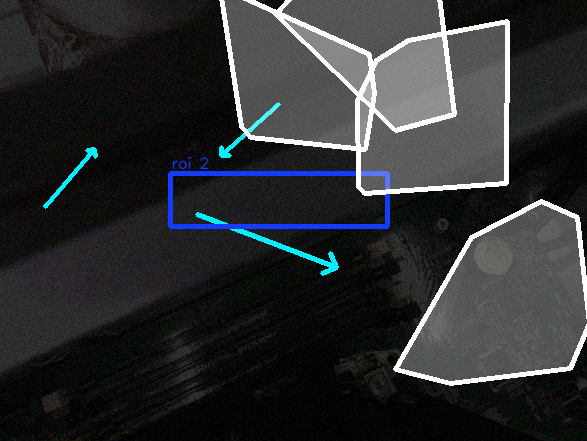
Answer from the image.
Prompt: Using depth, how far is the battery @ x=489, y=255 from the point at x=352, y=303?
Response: Approx. 7.2 cm

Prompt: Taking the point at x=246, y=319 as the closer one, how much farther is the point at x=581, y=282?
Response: Approx. 2.9 cm

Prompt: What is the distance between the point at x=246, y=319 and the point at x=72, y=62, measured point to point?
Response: Approx. 17.8 cm

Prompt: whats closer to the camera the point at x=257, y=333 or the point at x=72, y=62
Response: The point at x=257, y=333

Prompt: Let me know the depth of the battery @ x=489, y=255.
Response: Approx. 17.7 cm

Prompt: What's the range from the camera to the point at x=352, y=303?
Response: Approx. 17.3 cm

